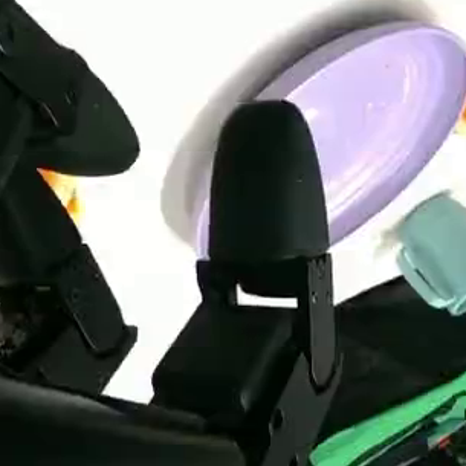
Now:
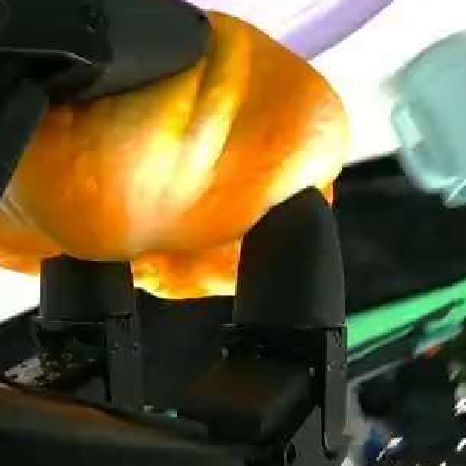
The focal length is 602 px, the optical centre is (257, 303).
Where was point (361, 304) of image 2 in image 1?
[379, 407]
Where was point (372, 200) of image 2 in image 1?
[374, 315]
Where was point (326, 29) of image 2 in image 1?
[355, 212]
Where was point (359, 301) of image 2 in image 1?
[377, 404]
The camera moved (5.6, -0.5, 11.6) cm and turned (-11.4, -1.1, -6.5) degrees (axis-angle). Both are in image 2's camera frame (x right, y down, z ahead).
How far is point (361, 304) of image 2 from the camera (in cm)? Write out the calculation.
Match in image 1: (379, 407)
Lens distortion: small
With the camera's turn undone = (379, 407) rotated by (11.4, 1.1, 6.5) degrees = (383, 300)
Parallax in x = 383 - 361 = 22 px
Pixels from centre = 383 - 257 = 126 px
Depth = (focal length × move right - pixels from centre × move ahead) / parallax = (602 × 5.6 - 126 × 11.6) / 22 = (3371.2 - 1461.6) / 22 = 1909.6 / 22 = 86.8 cm
